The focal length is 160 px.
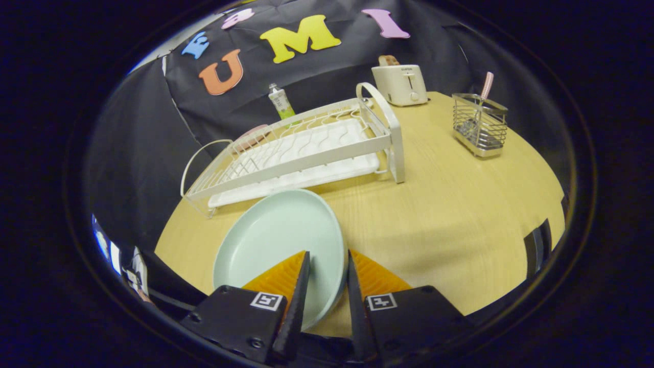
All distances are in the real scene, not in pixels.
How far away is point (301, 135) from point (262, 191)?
242 millimetres

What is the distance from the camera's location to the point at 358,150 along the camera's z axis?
17.9cm

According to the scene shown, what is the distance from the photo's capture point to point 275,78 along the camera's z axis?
595 mm

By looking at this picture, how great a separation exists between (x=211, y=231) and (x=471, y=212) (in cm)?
44.8

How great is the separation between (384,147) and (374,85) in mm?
682

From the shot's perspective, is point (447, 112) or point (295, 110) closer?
point (447, 112)

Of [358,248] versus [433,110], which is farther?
[433,110]

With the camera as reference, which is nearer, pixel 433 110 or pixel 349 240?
pixel 349 240

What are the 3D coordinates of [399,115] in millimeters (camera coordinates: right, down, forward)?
(199, -248, 412)

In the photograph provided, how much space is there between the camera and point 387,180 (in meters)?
0.242

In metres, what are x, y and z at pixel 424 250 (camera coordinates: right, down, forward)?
(0.097, 0.075, 0.140)

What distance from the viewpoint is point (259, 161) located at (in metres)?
0.406

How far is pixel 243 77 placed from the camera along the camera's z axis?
22.19 inches

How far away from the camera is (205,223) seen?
29.0 cm

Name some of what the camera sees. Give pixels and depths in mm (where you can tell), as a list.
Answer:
- cream toaster [400,85]: 366 mm
- small bottle [280,101]: 496 mm
- dish rack [302,148]: 378 mm
- wooden table [459,215]: 155 mm
- spoon [485,86]
- plate [278,246]: 186 mm

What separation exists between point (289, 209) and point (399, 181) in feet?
0.525

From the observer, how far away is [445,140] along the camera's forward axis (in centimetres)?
27.4

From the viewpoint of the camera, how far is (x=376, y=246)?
0.536ft
